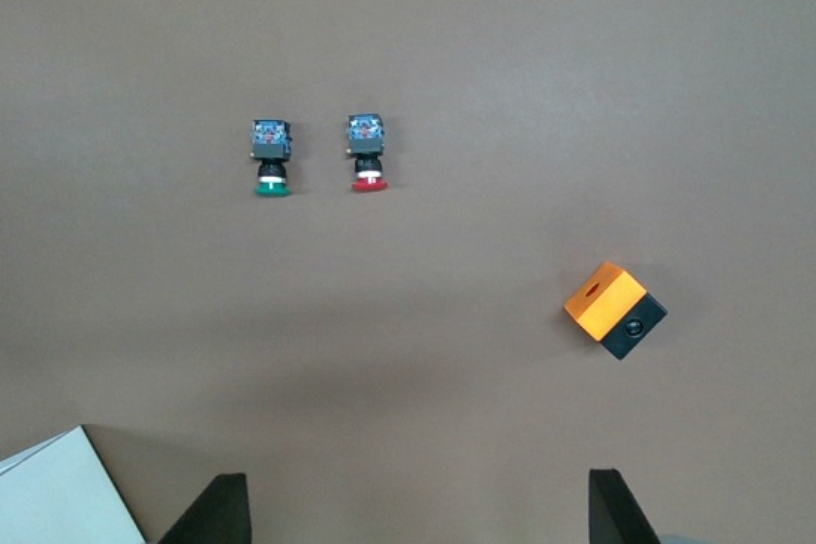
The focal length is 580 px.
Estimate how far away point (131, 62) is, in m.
0.625
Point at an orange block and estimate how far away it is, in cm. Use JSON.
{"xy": [605, 298], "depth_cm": 59.0}
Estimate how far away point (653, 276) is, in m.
0.661
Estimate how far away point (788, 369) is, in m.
0.678
